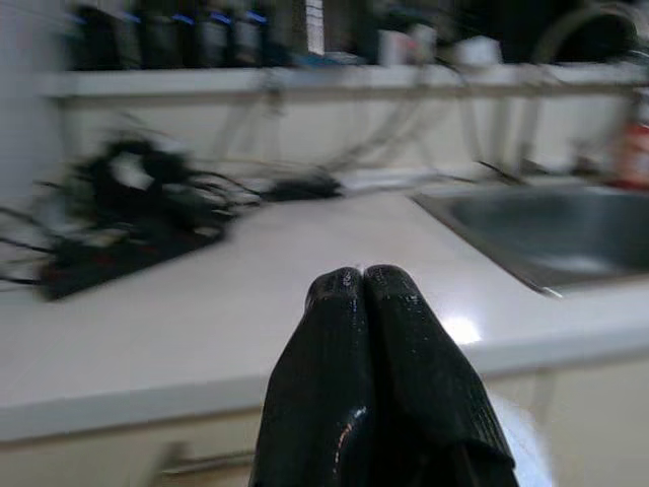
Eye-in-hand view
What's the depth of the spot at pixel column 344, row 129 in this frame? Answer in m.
0.873 meters from the camera.
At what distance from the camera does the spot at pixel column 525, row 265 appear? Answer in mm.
It's 521 millimeters away.
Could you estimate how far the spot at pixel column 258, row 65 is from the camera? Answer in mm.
That's 858 millimeters.
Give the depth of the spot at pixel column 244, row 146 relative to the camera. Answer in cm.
Around 87.1 centimeters.
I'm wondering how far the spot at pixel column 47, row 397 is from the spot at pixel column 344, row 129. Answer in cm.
It comes to 70.3 centimeters.
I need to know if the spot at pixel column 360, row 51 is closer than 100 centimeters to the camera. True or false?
true
